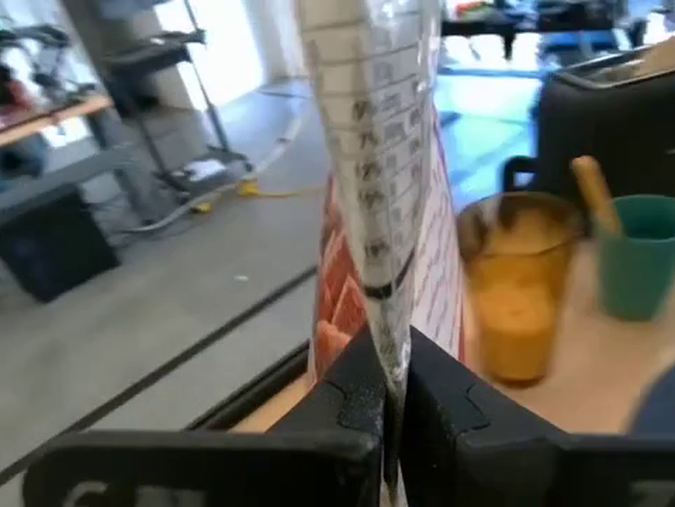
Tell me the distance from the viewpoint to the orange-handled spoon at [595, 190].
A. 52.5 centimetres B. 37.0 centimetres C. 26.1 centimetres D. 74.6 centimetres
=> B.
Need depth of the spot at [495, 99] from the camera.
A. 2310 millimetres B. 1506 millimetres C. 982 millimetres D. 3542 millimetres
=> D.
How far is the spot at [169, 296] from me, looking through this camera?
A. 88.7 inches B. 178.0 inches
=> A.
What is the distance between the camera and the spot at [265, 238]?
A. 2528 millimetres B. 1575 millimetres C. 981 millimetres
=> A.
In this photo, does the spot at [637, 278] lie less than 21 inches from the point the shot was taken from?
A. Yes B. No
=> A.
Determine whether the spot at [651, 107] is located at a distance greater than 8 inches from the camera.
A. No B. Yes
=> B.
